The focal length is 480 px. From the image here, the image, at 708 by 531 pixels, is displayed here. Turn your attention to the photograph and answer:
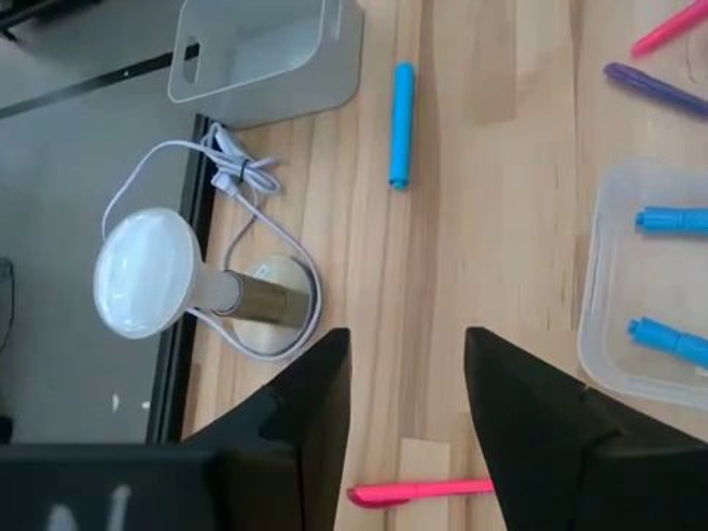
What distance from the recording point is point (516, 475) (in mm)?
78

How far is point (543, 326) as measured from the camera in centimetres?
35.3

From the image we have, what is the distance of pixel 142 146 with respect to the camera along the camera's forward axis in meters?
2.14

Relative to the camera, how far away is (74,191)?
2329 mm

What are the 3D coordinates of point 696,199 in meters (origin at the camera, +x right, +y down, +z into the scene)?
(0.237, -0.045, 0.321)

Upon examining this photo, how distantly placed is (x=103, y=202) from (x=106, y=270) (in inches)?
83.04

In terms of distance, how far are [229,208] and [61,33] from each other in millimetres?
2947

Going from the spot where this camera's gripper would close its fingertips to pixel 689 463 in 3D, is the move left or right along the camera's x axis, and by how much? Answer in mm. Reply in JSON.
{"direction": "right", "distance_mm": 17}

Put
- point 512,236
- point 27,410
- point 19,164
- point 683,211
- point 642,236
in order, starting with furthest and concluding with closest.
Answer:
point 19,164
point 27,410
point 512,236
point 642,236
point 683,211

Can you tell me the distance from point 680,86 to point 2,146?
3.38 m

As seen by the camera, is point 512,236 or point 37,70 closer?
point 512,236

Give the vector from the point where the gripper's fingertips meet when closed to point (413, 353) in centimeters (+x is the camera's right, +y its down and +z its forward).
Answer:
(3.7, 5.3, 29.0)

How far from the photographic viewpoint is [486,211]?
1.294 feet

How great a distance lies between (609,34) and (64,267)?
2420 mm

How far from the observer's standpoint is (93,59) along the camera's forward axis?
8.222 ft

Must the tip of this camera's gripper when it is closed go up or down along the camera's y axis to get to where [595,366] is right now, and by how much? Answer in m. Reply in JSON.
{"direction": "down", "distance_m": 0.051}

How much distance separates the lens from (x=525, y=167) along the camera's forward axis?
385 mm

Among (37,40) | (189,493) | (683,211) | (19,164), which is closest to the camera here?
(189,493)

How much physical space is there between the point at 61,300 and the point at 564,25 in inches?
92.97

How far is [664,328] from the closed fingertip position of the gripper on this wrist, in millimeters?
268

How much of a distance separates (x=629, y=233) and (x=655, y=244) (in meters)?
0.02

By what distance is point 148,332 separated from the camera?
324 millimetres

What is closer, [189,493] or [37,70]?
[189,493]

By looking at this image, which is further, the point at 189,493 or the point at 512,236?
the point at 512,236

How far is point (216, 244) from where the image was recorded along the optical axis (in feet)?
1.77

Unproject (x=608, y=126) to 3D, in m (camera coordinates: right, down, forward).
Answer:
(0.196, -0.107, 0.360)

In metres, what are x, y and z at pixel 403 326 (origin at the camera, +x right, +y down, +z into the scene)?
(0.043, 0.053, 0.408)
